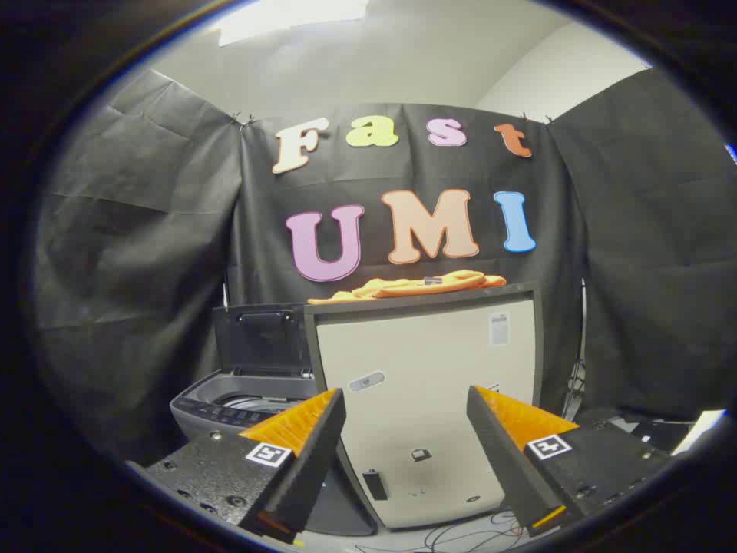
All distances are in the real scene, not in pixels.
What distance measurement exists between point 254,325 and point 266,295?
261 millimetres

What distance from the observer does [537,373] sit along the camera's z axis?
0.32 meters

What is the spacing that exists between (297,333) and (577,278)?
3.696ft

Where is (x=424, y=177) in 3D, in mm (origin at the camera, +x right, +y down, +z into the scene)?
(209, -455, 907)

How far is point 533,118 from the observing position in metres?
0.94

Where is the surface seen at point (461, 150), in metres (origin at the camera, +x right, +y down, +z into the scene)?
(0.376, -0.636, 0.906)

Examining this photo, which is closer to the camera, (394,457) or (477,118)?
(394,457)

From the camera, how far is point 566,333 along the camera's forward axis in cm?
81.7

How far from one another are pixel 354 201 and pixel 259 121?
0.74m

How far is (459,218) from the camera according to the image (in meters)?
0.88

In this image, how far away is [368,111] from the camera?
95.1 cm

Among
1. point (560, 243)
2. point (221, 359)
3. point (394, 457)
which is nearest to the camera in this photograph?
point (394, 457)

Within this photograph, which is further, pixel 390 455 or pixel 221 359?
pixel 221 359

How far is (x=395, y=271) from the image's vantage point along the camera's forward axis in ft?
2.87

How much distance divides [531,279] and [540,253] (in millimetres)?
131

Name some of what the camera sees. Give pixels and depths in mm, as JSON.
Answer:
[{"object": "small grey top-loading washing machine", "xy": [232, 403], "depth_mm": 539}, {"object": "tall cream cabinet", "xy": [432, 399], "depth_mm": 308}, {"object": "orange garment", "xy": [413, 286], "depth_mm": 358}, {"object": "thin stand", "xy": [579, 376], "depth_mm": 821}]

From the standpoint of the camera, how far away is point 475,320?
32.6 centimetres

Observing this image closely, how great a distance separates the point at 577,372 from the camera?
0.82 m
